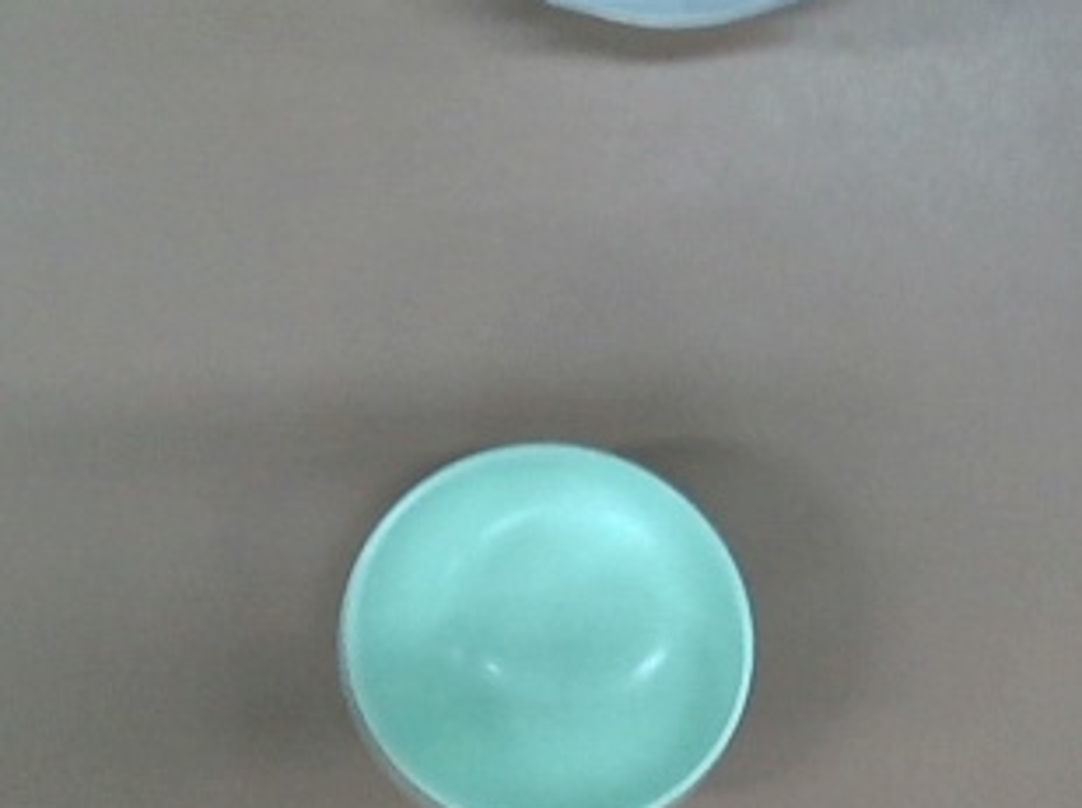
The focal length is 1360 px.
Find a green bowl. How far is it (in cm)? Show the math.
Position in the image: (544, 620)
Edges: (341, 643), (751, 643)
Apparent size = 751 - 341 = 410 px
Actual size ≈ 13.8 cm
Distance = focal length × actual size / apparent size = 1360 × 13.8 / 410 = 45.8 cm
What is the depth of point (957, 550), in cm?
48.0
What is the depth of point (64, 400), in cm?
47.1
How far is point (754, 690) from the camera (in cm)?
49.1
